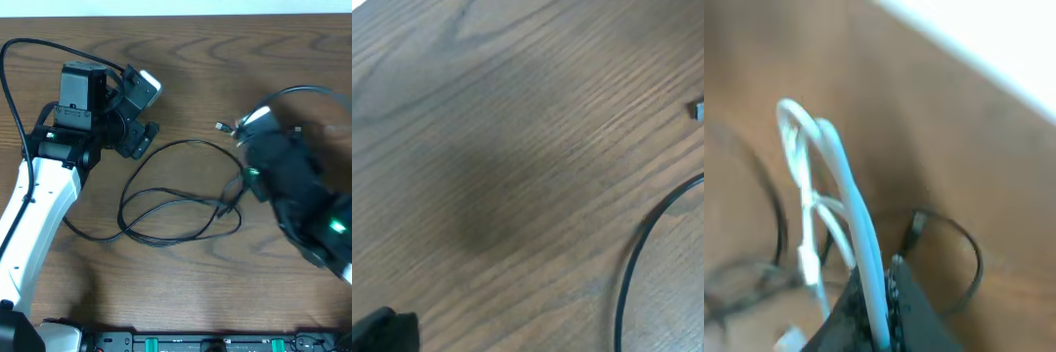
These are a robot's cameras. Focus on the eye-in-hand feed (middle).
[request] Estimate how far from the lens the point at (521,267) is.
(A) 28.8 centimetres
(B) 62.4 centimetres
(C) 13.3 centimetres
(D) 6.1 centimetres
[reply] A
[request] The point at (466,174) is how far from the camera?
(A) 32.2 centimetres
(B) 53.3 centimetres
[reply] A
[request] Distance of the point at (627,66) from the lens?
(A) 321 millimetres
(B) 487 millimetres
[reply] A
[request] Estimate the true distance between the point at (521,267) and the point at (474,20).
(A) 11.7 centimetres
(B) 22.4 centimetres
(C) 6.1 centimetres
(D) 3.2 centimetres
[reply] B
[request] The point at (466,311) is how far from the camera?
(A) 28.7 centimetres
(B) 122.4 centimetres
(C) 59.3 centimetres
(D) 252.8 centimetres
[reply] A
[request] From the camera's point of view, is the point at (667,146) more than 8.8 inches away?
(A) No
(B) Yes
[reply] B
